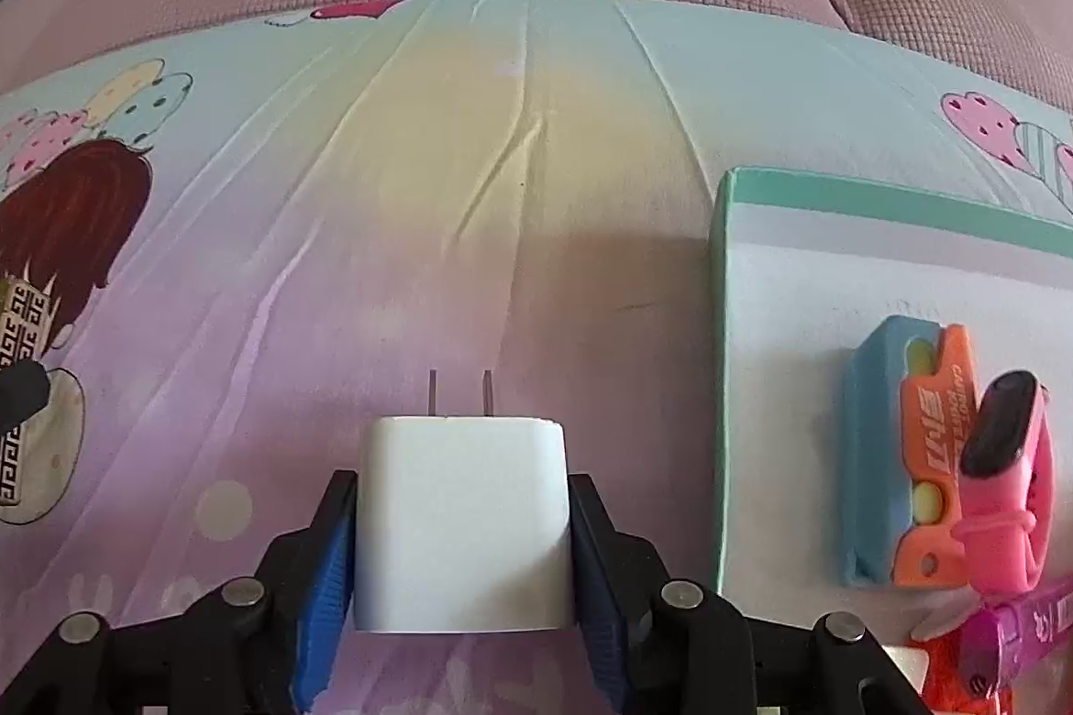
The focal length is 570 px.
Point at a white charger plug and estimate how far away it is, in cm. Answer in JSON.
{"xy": [462, 500], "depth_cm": 9.6}
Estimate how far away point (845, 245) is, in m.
0.14
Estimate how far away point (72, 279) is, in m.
0.20
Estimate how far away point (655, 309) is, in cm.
15.2
